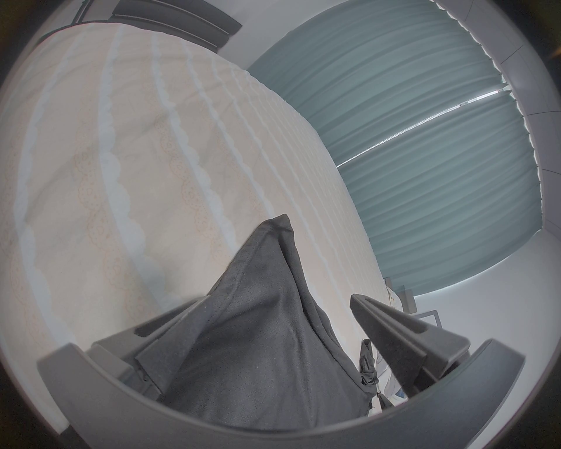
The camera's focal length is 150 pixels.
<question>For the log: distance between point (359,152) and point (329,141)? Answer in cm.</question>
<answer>approximately 29.9 cm</answer>
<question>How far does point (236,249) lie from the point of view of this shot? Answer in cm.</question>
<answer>approximately 14.1 cm</answer>
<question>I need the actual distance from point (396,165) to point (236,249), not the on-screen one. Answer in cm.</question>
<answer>approximately 149.5 cm</answer>
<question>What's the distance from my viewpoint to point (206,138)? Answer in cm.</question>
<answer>approximately 15.7 cm</answer>
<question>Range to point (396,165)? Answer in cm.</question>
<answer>approximately 105.9 cm</answer>
